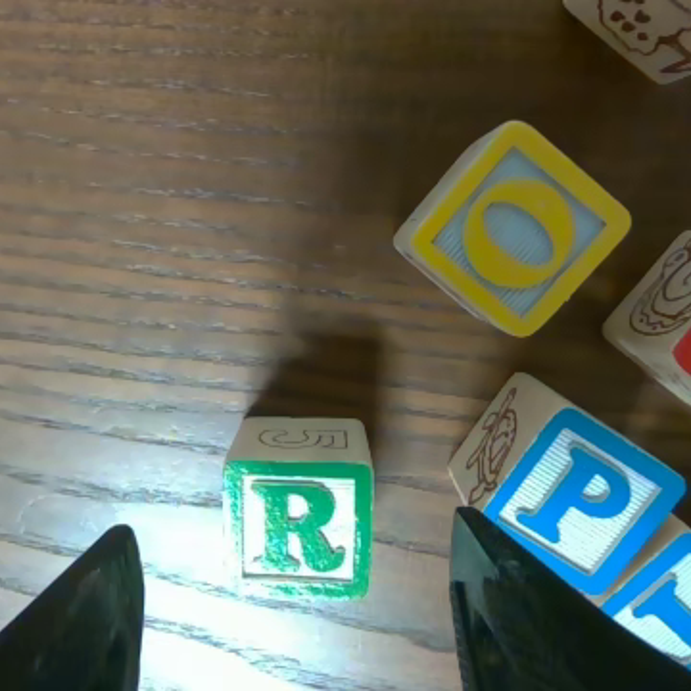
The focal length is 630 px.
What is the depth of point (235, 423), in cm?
15.4
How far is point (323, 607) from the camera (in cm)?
16.1
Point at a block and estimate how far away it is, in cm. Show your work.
Location: (517, 227)
Opposite edges: (454, 297), (572, 161)
Size in the image = √((572 - 454)² + (297 - 161)²) = 180 px
Physical size ≈ 3.1 cm
Distance from the camera = focal length · physical size / size in the image = 630 · 3.1 / 180 = 10.8 cm
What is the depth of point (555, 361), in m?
0.146
